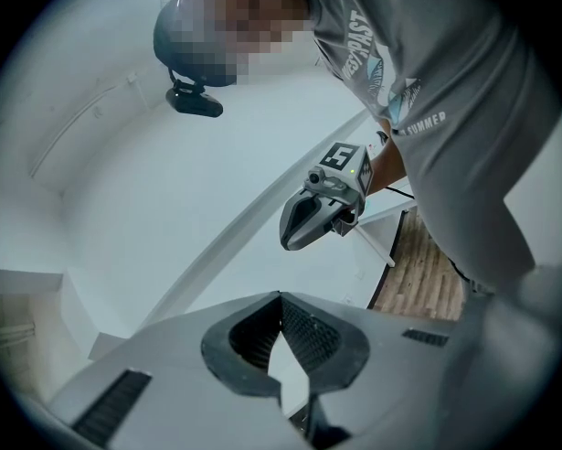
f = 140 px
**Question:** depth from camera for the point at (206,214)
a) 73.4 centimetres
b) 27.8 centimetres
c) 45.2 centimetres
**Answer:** a

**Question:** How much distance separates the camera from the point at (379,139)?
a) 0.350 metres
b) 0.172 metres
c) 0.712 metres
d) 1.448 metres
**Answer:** d

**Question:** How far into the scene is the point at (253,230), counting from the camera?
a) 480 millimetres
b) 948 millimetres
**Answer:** b

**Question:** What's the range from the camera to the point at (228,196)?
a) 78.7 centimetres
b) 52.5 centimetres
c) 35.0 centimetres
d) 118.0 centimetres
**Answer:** a

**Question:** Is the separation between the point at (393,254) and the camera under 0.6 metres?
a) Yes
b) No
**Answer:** b

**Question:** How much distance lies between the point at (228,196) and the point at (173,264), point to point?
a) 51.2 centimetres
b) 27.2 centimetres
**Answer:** a

